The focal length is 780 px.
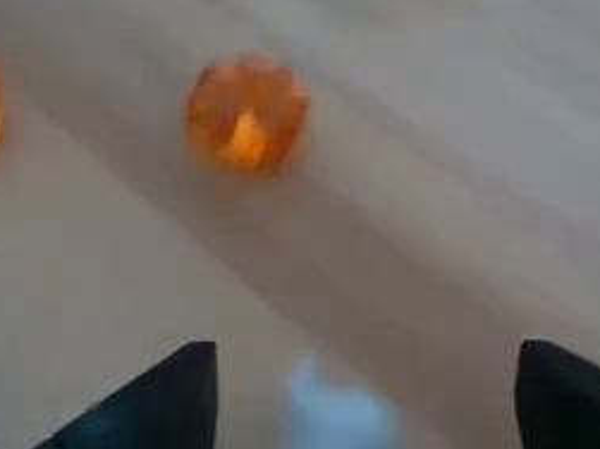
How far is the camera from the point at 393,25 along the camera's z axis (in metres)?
0.178

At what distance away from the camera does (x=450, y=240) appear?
143mm

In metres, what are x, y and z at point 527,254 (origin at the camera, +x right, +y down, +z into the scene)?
(0.041, 0.005, 0.142)

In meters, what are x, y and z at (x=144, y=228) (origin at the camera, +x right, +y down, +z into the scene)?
(-0.027, 0.001, 0.137)

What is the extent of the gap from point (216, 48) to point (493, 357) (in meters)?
0.087

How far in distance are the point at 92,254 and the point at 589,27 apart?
0.421 ft

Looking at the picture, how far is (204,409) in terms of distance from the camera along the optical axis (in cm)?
9.1

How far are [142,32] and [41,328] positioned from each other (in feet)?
0.241

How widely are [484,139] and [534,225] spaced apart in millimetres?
22

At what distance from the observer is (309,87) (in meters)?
0.163

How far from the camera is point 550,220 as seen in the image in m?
0.148

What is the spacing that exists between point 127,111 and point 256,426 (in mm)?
70

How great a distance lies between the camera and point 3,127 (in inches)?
5.79

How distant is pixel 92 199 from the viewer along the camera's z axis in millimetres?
139

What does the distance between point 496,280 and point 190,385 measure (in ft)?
0.230

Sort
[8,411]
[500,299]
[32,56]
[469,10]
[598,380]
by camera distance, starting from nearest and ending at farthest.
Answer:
[598,380]
[8,411]
[500,299]
[32,56]
[469,10]

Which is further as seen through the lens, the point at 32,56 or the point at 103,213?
the point at 32,56

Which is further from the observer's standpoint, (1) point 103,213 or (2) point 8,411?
(1) point 103,213

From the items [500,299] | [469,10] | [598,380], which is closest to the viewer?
[598,380]

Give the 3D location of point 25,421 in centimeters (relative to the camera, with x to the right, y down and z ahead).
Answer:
(-4.0, 2.9, 11.4)

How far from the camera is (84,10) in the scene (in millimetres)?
170

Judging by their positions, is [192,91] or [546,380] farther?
[192,91]

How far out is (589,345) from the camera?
0.434 feet
